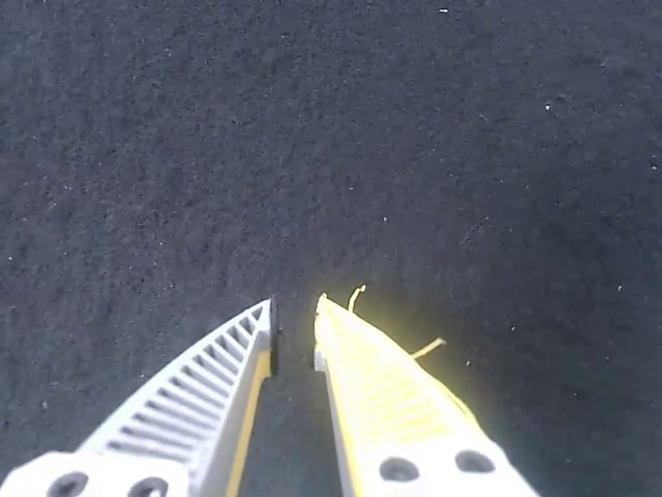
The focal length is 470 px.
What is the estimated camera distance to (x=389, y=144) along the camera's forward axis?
7.42 inches

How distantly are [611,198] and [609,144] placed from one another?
2.4cm

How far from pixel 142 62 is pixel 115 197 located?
2.64 inches

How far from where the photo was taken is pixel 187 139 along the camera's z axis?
0.635ft

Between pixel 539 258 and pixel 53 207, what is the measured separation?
0.606ft

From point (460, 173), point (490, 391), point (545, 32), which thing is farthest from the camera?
point (545, 32)

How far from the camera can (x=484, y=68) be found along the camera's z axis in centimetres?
20.1

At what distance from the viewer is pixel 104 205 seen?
7.26 inches

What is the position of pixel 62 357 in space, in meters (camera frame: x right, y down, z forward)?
(-0.088, 0.040, 0.163)

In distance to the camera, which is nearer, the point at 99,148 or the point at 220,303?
the point at 220,303

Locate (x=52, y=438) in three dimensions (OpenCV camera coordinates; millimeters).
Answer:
(-86, 63, 153)

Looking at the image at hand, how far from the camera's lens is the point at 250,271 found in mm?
171

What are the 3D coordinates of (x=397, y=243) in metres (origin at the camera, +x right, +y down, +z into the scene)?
(0.029, 0.000, 0.173)

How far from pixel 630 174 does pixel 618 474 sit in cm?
10.7

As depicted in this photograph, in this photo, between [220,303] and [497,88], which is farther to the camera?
[497,88]

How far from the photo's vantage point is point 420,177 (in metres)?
0.182

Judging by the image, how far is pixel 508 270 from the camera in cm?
16.8

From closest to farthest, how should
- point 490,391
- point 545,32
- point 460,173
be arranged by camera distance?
point 490,391, point 460,173, point 545,32

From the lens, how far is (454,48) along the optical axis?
20.6 centimetres

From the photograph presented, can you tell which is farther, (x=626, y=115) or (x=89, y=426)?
(x=626, y=115)

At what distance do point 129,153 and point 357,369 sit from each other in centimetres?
14.1

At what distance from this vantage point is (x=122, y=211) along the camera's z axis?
0.600ft

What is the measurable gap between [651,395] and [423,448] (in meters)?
0.117
